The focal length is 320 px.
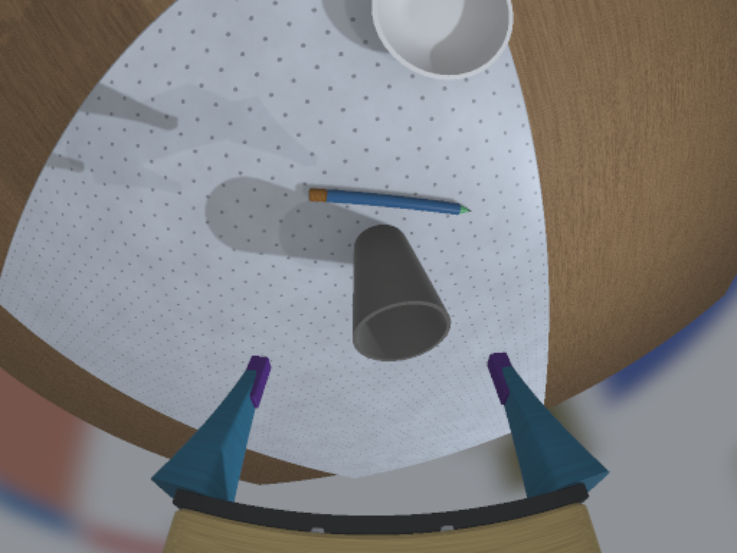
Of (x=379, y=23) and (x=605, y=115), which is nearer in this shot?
(x=379, y=23)

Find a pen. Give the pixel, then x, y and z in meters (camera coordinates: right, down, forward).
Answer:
(385,200), at (0.012, -0.057, 0.233)

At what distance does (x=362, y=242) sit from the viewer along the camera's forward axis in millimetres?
251

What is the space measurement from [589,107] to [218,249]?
1.432 meters

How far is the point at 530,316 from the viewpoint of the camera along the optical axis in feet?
1.277

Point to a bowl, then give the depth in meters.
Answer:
[444,33], 0.155 meters

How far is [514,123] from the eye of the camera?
20.6 cm

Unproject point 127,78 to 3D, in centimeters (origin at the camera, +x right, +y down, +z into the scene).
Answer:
(-16.4, -13.5, 14.1)

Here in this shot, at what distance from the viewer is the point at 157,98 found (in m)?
0.158

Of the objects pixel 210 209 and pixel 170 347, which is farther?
pixel 170 347

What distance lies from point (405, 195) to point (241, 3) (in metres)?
0.184

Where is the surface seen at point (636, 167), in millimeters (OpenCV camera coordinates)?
(1409, -570, 1168)

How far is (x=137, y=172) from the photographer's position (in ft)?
0.623

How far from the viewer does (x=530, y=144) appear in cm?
22.0

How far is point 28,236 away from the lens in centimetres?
19.3

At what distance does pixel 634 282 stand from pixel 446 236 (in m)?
2.590

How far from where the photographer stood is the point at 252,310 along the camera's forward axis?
310mm

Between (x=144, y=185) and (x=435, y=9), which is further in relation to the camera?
(x=144, y=185)

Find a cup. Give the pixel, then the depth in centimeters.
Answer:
(389, 287), 19.7 centimeters

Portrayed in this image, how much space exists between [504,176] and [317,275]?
0.617ft
